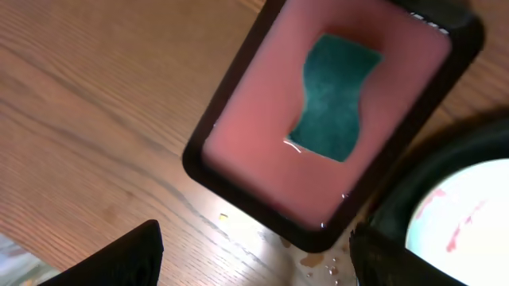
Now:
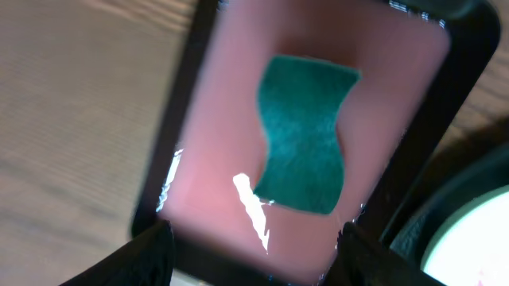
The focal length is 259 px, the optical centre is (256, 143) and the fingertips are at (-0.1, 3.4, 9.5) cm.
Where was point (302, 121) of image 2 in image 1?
[335, 86]
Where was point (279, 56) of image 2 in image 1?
[327, 34]
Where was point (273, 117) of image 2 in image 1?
[314, 79]
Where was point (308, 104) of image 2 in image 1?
[342, 73]
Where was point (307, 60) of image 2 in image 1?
[347, 41]
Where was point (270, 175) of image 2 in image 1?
[304, 124]
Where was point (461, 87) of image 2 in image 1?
[450, 80]
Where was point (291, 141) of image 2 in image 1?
[324, 100]
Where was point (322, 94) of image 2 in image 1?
[353, 67]
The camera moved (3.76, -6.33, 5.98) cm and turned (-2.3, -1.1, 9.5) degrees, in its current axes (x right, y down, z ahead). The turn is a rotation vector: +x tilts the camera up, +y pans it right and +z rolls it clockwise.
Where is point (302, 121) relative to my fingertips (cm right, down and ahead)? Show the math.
Match in image 1: (335, 86)
Lens distortion: small
Corrected for the turn = (335, 86) rotated by (2.3, 1.1, -9.5) degrees = (330, 62)
Shift in y = 62 − 121 = -59 px
Pixels from centre = 62 − 143 = -81 px
Depth = (focal length × move down − pixels from centre × move ahead) ÷ shift = (259 × (-6.33) − (-81) × 5.98) ÷ (-59) = (-1639.47 − (-484.38)) ÷ (-59) = -1155.09 ÷ (-59) = 19.6 cm
Right of the camera = (x − centre x) × depth ÷ focal length = (302 − 256) × 19.6 ÷ 259 = 3.5 cm
Down from the camera = (y − centre y) × depth ÷ focal length = (121 − 143) × 19.6 ÷ 259 = -1.7 cm
Offset = (right, down, depth) − fingertips = (3.5, -1.7, 19.6) − (-0.1, 3.4, 9.5) = (3.6, -5.1, 10.1) cm
Between the fingers? no
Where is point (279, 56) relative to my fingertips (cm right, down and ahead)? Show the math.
Match in image 1: (327, 34)
Lens distortion: small
Corrected for the turn = (327, 34) rotated by (2.3, 1.1, -9.5) degrees = (313, 10)
Shift in y = 10 − 56 = -46 px
Pixels from centre = 10 − 143 = -133 px
Depth = (focal length × move down − pixels from centre × move ahead) ÷ shift = (259 × (-6.33) − (-133) × 5.98) ÷ (-46) = (-1639.47 − (-795.34)) ÷ (-46) = -844.13 ÷ (-46) = 18.4 cm
Right of the camera = (x − centre x) × depth ÷ focal length = (279 − 256) × 18.4 ÷ 259 = 1.6 cm
Down from the camera = (y − centre y) × depth ÷ focal length = (56 − 143) × 18.4 ÷ 259 = -6.2 cm
Offset = (right, down, depth) − fingertips = (1.6, -6.2, 18.4) − (-0.1, 3.4, 9.5) = (1.7, -9.6, 8.9) cm
Between the fingers? no
